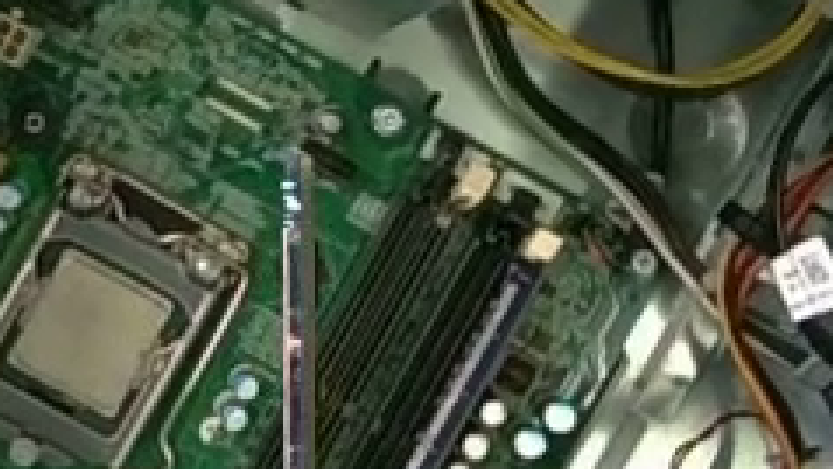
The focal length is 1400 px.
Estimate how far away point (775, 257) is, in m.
0.302
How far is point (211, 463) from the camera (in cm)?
34.4
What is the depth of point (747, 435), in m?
0.358
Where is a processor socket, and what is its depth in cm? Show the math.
Position in the image: (124, 299)
Edge pixels: (45, 438), (170, 203)
Apparent size = sqrt((170 - 45)**2 + (438 - 203)**2) = 266 px
True size ~ 6.5 cm
Depth = focal length * true size / apparent size = 1400 * 6.5 / 266 = 34.2 cm
